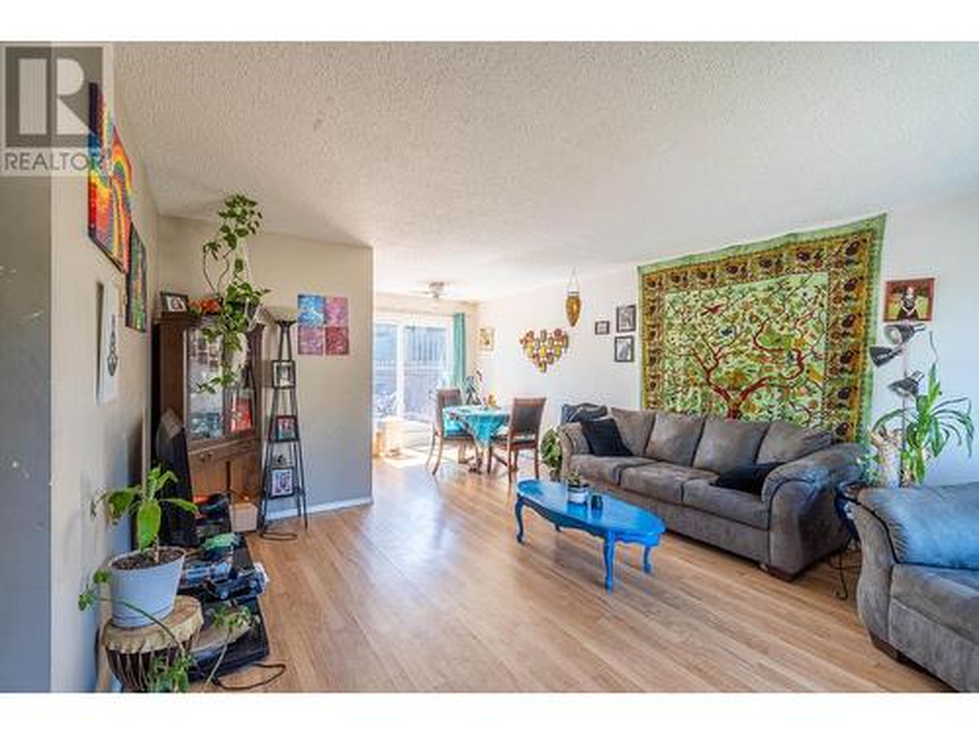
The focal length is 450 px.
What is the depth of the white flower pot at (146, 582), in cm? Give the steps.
Endpoints: (147, 549), (146, 626)
True size: about 22.8 cm
Apparent size = sqrt((147 - 146)^2 + (626 - 549)^2) = 77 px
Depth = focal length * true size / apparent size = 450 * 22.8 / 77 = 133.2 cm
